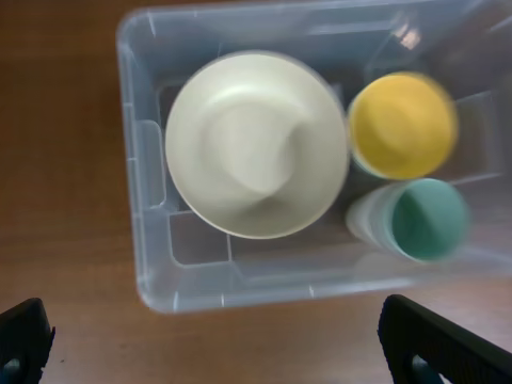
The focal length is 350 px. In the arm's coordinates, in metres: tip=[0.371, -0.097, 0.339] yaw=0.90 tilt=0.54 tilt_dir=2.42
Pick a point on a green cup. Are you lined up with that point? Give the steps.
Green cup: at (408, 218)
Spot straight below the gripper: (209, 241)
Offset right in the image ≈ 0.229 m
Offset up in the image ≈ 0.032 m
Image right, in the arm's axes = (cos(yaw), sin(yaw)) = (cos(0.90), sin(0.90)) = (0.622, 0.783)
Image up, in the arm's axes = (-sin(yaw), cos(yaw)) = (-0.783, 0.622)
Move = offset right * image right + offset up * image up = 0.229 * (0.622, 0.783) + 0.032 * (-0.783, 0.622) = (0.117, 0.199) m
New position = tip + move = (0.371, -0.097) + (0.117, 0.199) = (0.488, 0.102) m
Distance to move = sqrt(0.117^2 + 0.199^2) = 0.231 m
Lined up (within 0.02 m)? 0.231 >= 0.02, so no
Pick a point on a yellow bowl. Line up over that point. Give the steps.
Yellow bowl: at (401, 115)
Spot straight below the gripper: (209, 241)
Offset right in the image ≈ 0.237 m
Offset up in the image ≈ 0.160 m
Image right, in the arm's axes = (cos(yaw), sin(yaw)) = (cos(0.90), sin(0.90)) = (0.622, 0.783)
Image up, in the arm's axes = (-sin(yaw), cos(yaw)) = (-0.783, 0.622)
Move = offset right * image right + offset up * image up = 0.237 * (0.622, 0.783) + 0.160 * (-0.783, 0.622) = (0.022, 0.285) m
New position = tip + move = (0.371, -0.097) + (0.022, 0.285) = (0.393, 0.188) m
Distance to move = sqrt(0.022^2 + 0.285^2) = 0.286 m
Lined up to begin with (within 0.02 m)? 0.286 >= 0.02, so no
